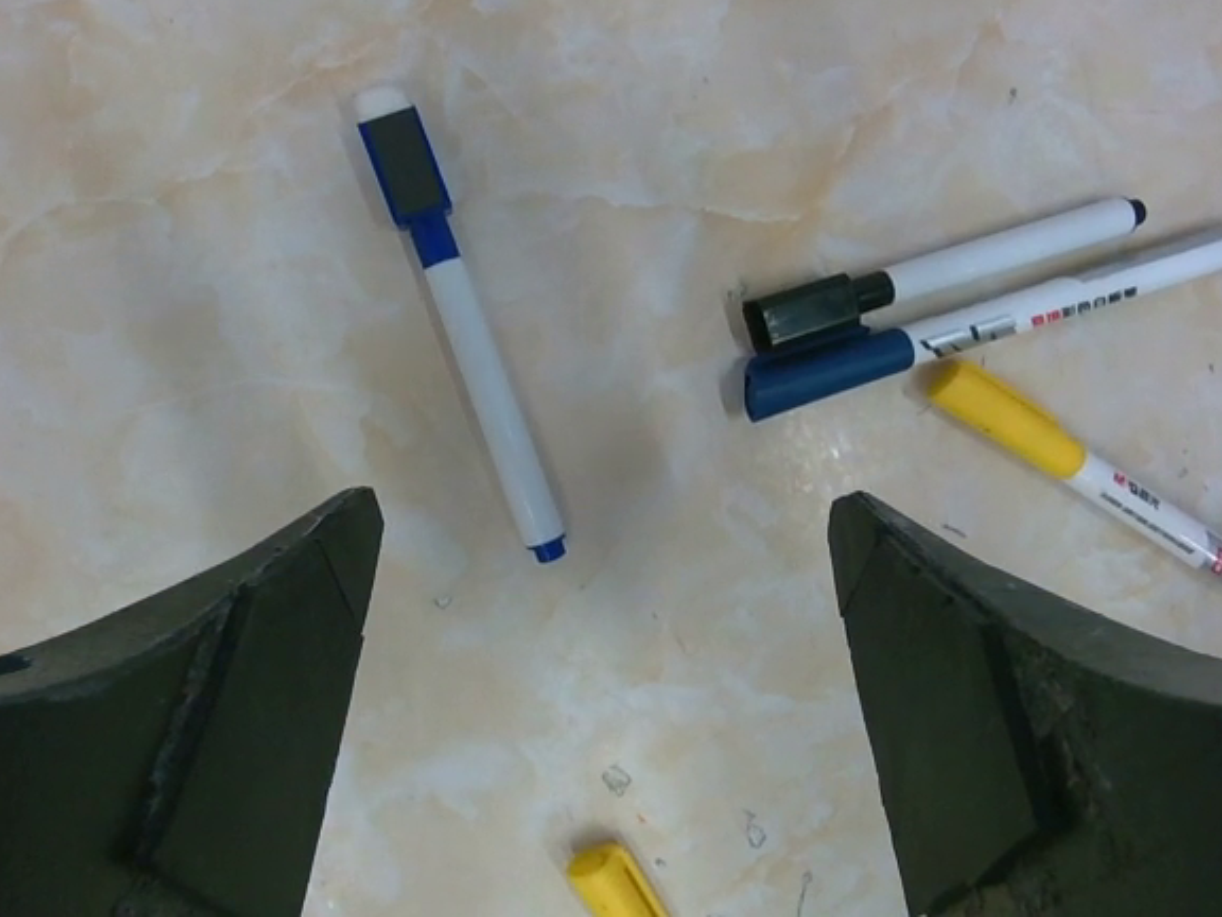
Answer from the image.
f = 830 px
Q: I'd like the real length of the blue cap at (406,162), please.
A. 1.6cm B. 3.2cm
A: B
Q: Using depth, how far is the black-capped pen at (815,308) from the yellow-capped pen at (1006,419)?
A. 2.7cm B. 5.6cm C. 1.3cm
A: B
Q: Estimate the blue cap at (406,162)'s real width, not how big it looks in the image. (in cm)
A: 1.3cm.
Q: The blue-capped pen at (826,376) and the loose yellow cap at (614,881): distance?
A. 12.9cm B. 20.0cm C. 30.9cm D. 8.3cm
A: A
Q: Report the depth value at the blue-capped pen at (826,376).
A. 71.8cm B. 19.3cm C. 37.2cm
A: B
